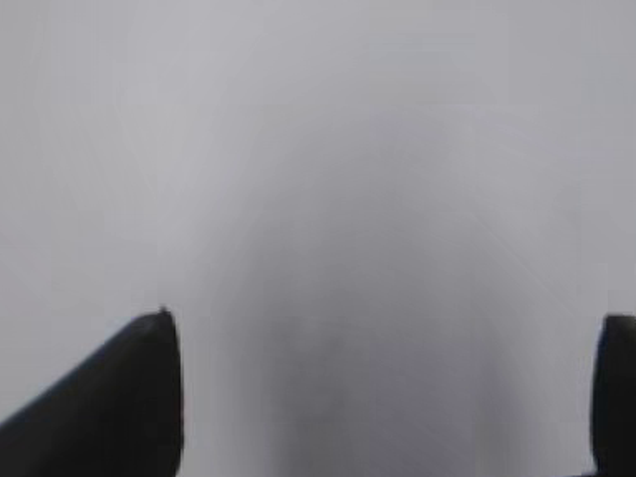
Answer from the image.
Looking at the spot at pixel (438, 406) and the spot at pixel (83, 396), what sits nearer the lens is the spot at pixel (83, 396).
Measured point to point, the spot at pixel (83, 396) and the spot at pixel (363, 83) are 0.22 m apart.
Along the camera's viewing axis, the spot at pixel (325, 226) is 0.30 m out.
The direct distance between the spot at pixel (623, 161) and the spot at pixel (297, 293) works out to 0.13 m.
